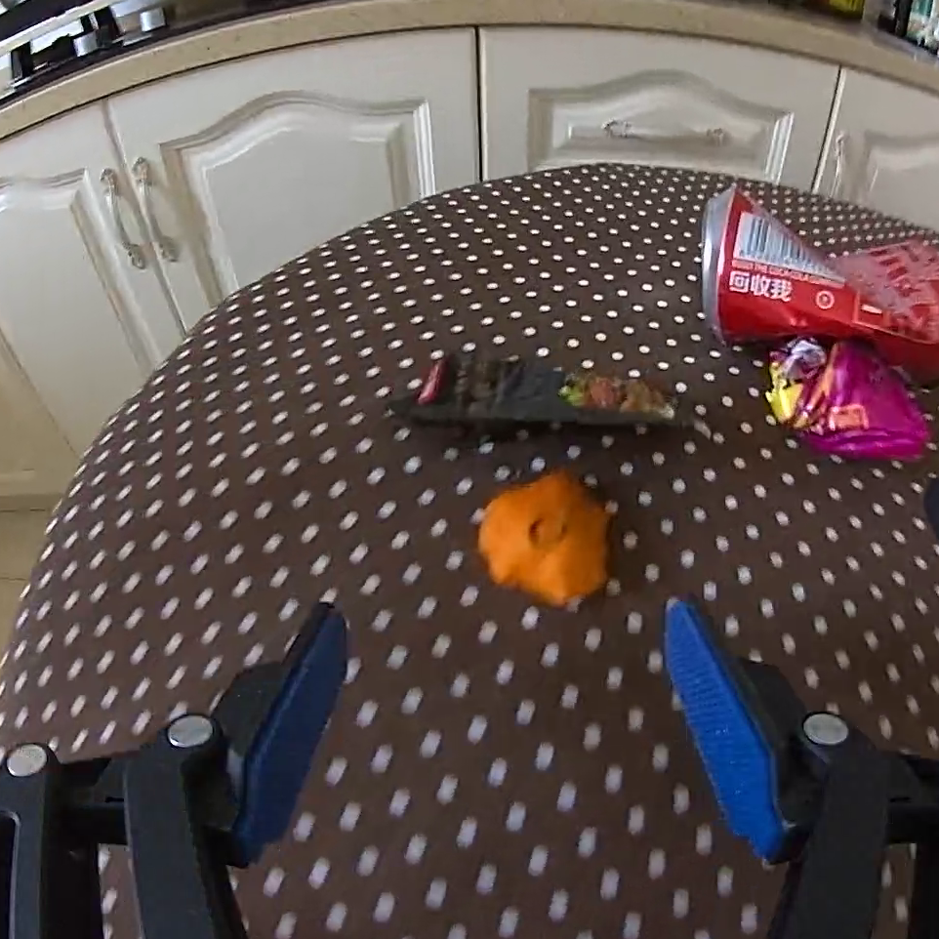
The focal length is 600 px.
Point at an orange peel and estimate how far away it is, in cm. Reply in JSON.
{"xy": [543, 537], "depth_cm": 15.4}
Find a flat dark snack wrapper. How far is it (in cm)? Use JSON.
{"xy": [538, 395], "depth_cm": 18.2}
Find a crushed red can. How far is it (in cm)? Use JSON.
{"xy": [840, 283], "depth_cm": 16.2}
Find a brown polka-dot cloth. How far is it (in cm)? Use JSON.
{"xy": [323, 410], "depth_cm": 19.8}
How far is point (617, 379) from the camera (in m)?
0.19
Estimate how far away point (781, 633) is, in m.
0.14
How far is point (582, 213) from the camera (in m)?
0.28
